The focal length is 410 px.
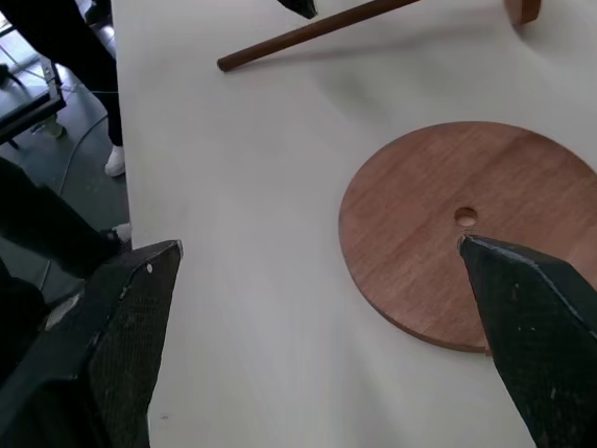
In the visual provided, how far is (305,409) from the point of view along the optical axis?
0.674ft

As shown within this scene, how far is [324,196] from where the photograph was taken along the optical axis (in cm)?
26.7

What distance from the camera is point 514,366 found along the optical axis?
81 millimetres

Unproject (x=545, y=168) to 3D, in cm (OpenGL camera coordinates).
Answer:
(13.5, 3.0, -22.9)

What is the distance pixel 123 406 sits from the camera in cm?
6.6

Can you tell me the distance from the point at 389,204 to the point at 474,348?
8.8cm

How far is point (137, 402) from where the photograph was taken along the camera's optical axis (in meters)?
0.07

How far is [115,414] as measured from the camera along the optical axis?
2.47 inches

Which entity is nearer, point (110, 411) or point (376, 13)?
point (110, 411)

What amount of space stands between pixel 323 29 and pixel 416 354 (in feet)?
0.80

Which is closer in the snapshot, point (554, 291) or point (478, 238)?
point (554, 291)

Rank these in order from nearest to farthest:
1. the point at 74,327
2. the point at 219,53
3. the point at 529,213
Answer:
the point at 74,327
the point at 529,213
the point at 219,53

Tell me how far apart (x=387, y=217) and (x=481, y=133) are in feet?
0.26

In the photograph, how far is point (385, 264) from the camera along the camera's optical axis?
8.86 inches

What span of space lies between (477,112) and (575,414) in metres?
0.24

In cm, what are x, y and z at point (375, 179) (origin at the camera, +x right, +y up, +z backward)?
(4.7, 2.7, -25.3)

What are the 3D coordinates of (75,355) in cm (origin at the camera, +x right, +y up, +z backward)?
(-3.1, -1.8, -5.5)

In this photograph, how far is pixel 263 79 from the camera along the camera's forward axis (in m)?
0.34

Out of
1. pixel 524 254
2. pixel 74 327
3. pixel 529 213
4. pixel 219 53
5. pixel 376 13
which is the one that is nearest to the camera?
pixel 74 327

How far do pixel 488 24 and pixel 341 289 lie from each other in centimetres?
23.1

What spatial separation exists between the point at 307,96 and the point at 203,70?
0.379 ft

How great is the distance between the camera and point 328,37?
345mm

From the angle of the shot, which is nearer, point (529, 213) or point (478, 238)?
point (478, 238)
